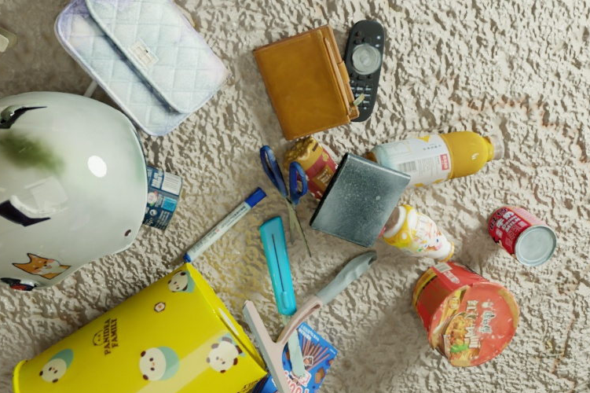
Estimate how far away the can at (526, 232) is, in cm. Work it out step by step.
Edge pixels: (494, 211), (550, 257)
True size parallel to the image plane ~ 10.7 cm
Size in the image = sqrt((550 - 494)**2 + (257 - 211)**2) = 72 px
Focal length ~ 720 px
Depth = focal length * true size / size in the image = 720 * 10.7 / 72 = 107.0 cm
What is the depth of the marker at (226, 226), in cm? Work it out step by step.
Edge pixels: (184, 260), (263, 191)
True size parallel to the image plane ~ 14.6 cm
Size in the image = sqrt((263 - 184)**2 + (260 - 191)**2) = 105 px
Depth = focal length * true size / size in the image = 720 * 14.6 / 105 = 100.1 cm
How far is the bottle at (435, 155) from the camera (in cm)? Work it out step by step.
Edge pixels: (371, 160), (501, 138)
True size parallel to the image plane ~ 18.4 cm
Size in the image = sqrt((501 - 371)**2 + (160 - 138)**2) = 132 px
Depth = focal length * true size / size in the image = 720 * 18.4 / 132 = 100.4 cm
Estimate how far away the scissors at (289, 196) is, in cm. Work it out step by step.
Edge pixels: (268, 145), (310, 256)
True size parallel to the image plane ~ 15.9 cm
Size in the image = sqrt((310 - 268)**2 + (256 - 145)**2) = 119 px
Depth = focal length * true size / size in the image = 720 * 15.9 / 119 = 96.2 cm
